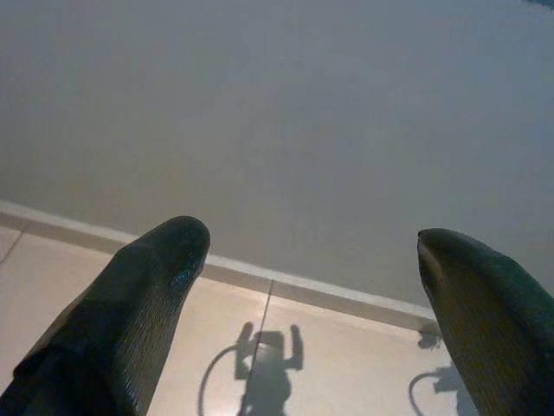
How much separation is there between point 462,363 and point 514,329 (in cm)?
2.1

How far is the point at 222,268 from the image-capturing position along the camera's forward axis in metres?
0.65

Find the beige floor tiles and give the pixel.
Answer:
[347, 364]

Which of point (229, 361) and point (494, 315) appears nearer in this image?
point (494, 315)

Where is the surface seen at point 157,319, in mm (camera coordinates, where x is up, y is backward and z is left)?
(-22, -71, 25)

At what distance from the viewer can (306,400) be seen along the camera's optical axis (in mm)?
638

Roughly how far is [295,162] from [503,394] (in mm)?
313

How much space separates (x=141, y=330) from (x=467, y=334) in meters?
0.07

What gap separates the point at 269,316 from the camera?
70.5cm

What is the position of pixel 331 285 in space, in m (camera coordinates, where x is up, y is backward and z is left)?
(-0.140, -0.643, -0.097)

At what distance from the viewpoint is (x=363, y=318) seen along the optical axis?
2.341ft

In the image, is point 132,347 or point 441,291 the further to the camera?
point 441,291

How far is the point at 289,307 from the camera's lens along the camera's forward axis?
28.25 inches

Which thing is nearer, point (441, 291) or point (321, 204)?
point (441, 291)

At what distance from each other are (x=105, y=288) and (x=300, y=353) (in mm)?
672

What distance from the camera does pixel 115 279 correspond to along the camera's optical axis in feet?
0.22

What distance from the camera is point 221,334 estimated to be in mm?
678

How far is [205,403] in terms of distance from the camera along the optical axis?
0.61 m
